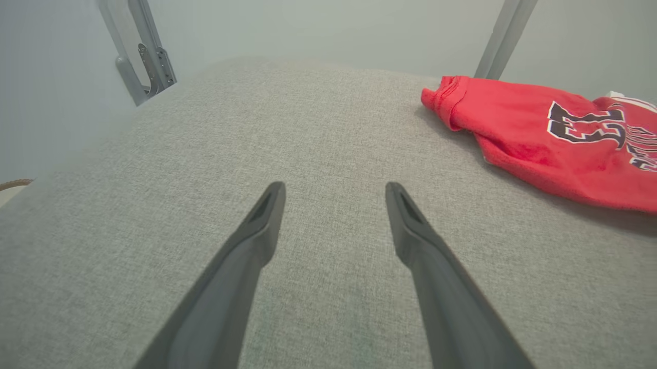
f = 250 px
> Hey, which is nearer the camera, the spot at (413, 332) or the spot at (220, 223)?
The spot at (413, 332) is in front.
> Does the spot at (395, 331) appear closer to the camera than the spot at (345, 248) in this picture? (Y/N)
Y
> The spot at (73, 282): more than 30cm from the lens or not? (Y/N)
N
